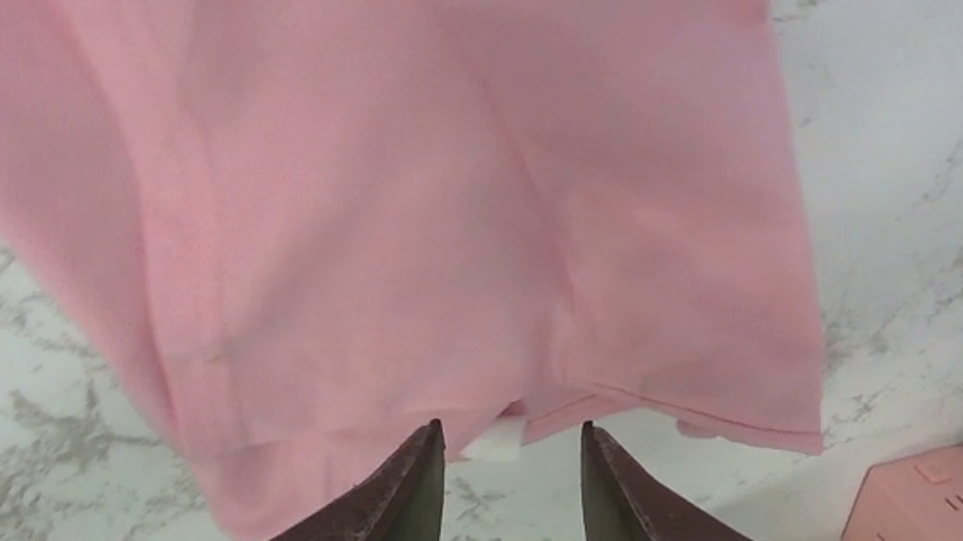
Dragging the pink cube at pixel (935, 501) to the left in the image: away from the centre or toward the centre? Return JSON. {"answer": "toward the centre"}
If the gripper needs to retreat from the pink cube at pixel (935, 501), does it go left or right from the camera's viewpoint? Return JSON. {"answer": "left"}
